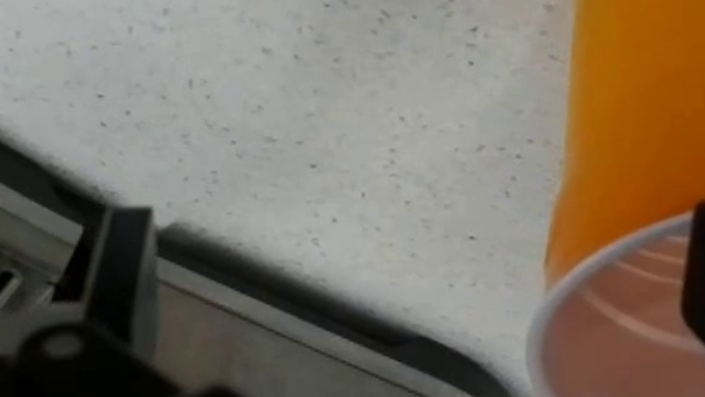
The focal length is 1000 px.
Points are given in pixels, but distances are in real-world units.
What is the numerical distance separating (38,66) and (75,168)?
0.05 m

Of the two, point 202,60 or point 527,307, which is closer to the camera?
point 202,60

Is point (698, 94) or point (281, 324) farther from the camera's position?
point (281, 324)

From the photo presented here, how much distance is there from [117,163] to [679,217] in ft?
0.75

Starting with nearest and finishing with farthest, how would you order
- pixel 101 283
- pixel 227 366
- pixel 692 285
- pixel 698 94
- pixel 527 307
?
pixel 101 283 < pixel 692 285 < pixel 698 94 < pixel 227 366 < pixel 527 307

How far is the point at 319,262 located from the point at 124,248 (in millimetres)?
250

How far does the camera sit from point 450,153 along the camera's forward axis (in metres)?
0.34

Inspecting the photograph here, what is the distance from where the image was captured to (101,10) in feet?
0.99

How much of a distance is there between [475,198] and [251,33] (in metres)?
0.10

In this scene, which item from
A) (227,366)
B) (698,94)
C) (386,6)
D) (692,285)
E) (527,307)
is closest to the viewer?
(692,285)

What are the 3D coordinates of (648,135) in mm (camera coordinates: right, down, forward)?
(54, -12, 192)

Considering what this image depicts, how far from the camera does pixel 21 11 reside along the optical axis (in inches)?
11.92

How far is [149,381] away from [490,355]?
32.6 centimetres

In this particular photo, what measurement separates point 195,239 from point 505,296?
0.12m

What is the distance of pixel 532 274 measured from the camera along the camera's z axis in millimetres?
379

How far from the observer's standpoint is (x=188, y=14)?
0.30m

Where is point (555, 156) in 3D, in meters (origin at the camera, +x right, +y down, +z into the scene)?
(0.064, -0.014, 0.331)

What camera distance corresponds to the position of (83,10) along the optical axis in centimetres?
30.1

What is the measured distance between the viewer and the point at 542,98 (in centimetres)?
31.3

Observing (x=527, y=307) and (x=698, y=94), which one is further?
(x=527, y=307)

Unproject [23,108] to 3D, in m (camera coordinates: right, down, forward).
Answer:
(-0.114, -0.031, 0.337)

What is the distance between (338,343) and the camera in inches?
15.28

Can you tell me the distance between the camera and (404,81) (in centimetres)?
31.2
